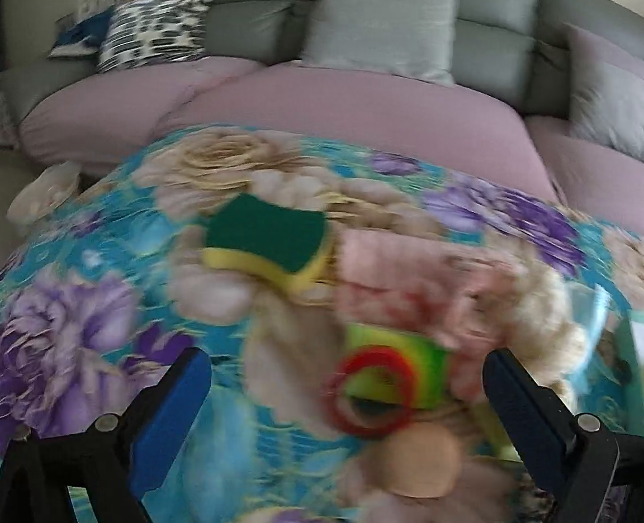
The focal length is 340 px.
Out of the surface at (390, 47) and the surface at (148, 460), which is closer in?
the surface at (148, 460)

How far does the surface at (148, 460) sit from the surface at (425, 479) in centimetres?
about 16.9 centimeters

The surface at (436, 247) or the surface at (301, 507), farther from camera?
the surface at (436, 247)

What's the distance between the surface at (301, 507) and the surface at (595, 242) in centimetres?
about 42.8 centimeters

